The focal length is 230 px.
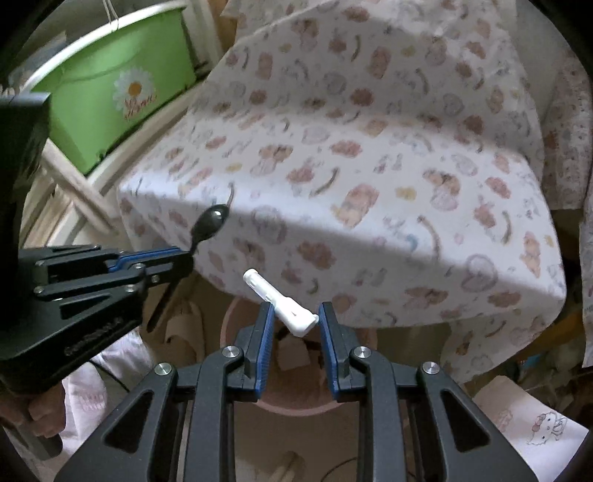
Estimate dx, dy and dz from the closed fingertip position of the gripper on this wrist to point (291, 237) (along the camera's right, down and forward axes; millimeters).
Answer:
(-5, -46, 48)

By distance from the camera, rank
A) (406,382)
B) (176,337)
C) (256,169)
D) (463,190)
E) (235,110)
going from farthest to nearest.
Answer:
1. (176,337)
2. (235,110)
3. (256,169)
4. (463,190)
5. (406,382)

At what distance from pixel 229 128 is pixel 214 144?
4.0cm

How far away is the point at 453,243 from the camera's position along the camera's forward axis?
13.7 cm

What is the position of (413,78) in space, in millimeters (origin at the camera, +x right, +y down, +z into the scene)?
(150, -222, 202)

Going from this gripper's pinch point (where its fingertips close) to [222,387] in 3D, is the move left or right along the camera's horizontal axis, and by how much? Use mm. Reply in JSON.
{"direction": "left", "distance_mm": 24}

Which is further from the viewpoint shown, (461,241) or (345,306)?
(345,306)

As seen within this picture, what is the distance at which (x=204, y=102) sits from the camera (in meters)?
0.34

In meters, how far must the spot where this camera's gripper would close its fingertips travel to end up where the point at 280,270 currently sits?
0.10

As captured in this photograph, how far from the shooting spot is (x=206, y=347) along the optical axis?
1.780 feet

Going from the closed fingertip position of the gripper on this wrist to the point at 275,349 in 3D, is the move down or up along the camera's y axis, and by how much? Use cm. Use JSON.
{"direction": "down", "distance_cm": 19.9}

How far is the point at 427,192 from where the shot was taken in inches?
6.51

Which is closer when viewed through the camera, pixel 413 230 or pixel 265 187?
pixel 413 230

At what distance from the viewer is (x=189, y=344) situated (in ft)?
1.63

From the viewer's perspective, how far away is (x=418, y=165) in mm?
185

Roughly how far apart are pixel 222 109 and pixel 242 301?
0.34 metres

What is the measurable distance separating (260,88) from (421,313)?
1.272 feet

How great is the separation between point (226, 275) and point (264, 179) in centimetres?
16.3

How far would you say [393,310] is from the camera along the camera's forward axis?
20.5cm

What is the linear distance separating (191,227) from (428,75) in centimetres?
35.1

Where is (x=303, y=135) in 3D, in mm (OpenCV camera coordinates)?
(8, -130, 236)

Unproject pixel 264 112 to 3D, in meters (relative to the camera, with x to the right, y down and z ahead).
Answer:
(-0.048, -0.204, 0.292)

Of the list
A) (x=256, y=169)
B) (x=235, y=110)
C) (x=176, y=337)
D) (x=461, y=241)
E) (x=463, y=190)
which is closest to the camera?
(x=461, y=241)

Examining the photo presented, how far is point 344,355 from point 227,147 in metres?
0.26

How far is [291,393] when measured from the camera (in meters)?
0.36

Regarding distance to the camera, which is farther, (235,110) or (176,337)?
(176,337)

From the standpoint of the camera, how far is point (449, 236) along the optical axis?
0.14 metres
